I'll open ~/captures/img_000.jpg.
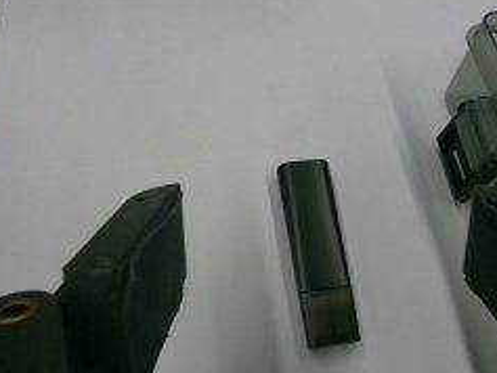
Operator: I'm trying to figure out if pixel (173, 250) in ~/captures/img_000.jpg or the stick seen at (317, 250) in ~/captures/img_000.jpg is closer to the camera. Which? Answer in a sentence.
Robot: Pixel (173, 250) in ~/captures/img_000.jpg is closest.
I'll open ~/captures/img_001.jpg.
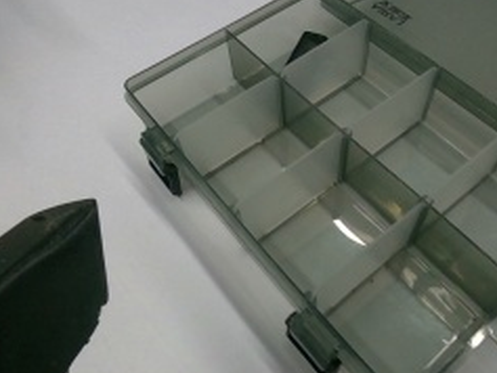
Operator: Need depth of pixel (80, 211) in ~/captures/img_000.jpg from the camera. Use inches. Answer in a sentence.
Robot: It's about 6.3 in away.
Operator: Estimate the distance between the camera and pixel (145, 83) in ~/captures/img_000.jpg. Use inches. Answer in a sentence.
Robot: I'd say 7.3 in.
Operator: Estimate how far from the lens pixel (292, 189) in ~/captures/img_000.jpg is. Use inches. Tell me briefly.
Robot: Roughly 6.0 in from the viewpoint.
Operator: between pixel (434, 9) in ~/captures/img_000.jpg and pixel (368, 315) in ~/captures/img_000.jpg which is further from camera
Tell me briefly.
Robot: Pixel (434, 9) in ~/captures/img_000.jpg, by depth.
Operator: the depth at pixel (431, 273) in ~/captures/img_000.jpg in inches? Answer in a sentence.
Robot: The camera is 5.8 in from pixel (431, 273) in ~/captures/img_000.jpg.
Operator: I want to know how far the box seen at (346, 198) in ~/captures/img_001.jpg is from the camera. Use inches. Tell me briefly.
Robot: About 9.1 in from the camera.
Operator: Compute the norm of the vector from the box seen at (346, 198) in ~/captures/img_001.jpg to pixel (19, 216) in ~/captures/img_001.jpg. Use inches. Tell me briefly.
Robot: Around 6.8 in, point to point.
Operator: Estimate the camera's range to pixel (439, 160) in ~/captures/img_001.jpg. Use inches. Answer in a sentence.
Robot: It's roughly 9.4 in from the lens.
